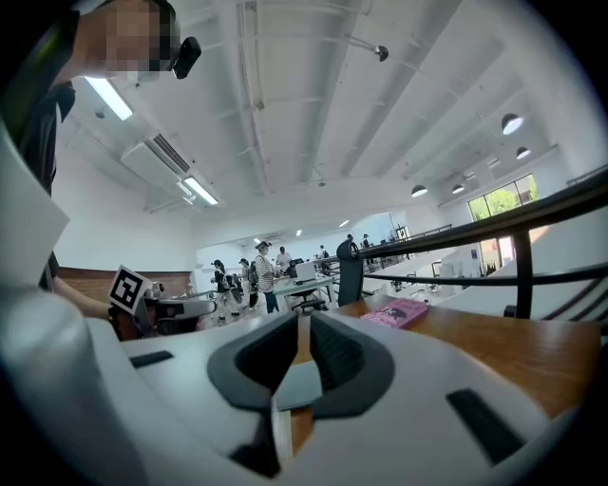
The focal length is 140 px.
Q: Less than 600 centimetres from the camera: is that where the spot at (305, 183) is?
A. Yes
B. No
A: A.
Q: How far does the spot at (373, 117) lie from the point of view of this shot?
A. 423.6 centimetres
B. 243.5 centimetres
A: B.
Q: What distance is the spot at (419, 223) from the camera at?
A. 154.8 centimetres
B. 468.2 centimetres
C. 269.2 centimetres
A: B.
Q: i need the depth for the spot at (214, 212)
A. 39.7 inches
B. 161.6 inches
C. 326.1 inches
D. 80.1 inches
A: B.
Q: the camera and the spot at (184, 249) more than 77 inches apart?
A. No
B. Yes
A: B.
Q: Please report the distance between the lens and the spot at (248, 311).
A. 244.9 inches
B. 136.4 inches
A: B.
